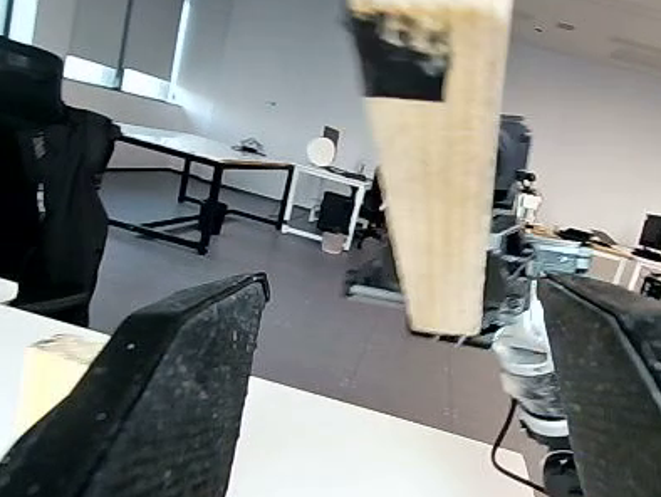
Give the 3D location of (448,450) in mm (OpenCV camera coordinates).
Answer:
(144, 246, 605)

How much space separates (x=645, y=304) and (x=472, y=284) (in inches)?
2.49

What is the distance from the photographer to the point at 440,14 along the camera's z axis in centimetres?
7.4

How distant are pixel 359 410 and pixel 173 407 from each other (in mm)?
615

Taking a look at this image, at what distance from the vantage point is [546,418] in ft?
1.148

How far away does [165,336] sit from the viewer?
0.068 meters

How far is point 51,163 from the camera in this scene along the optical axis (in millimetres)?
1172

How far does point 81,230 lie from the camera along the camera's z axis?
118.7 cm

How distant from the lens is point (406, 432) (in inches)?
24.51

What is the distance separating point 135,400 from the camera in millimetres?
60

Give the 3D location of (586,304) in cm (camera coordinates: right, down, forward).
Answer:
(3.8, 0.8, 7.2)

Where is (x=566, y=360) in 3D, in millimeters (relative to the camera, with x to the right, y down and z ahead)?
(39, 19, 81)

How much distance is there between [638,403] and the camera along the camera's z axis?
58 millimetres

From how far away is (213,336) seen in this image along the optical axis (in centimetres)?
7.9

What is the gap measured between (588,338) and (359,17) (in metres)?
0.059

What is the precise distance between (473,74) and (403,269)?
0.196 ft

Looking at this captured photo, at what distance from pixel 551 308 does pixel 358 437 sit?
1.800 feet

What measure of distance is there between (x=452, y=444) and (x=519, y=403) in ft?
0.906
